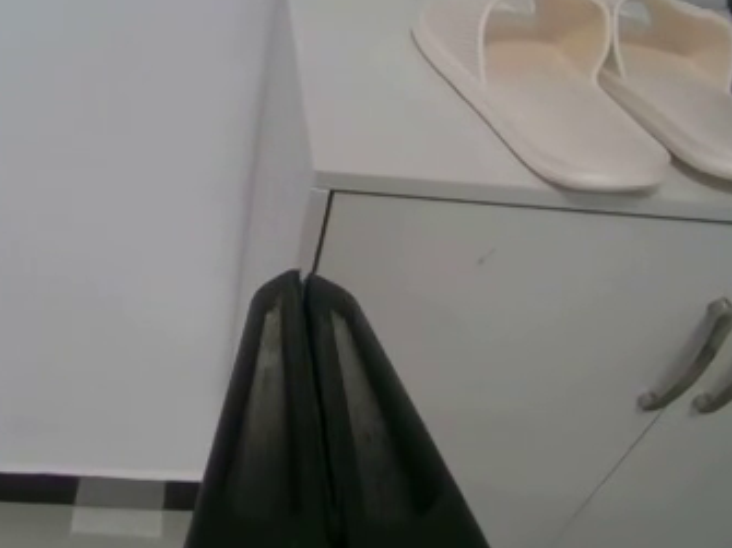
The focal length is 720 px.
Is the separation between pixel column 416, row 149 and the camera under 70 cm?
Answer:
yes
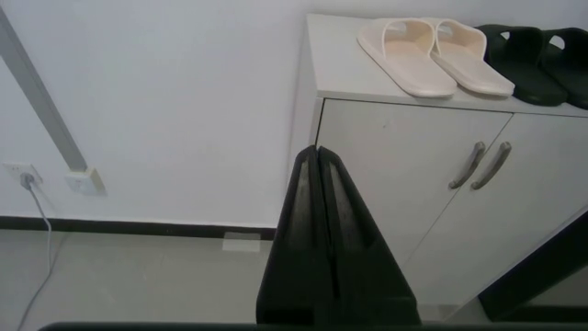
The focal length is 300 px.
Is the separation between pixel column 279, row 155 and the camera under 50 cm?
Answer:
no
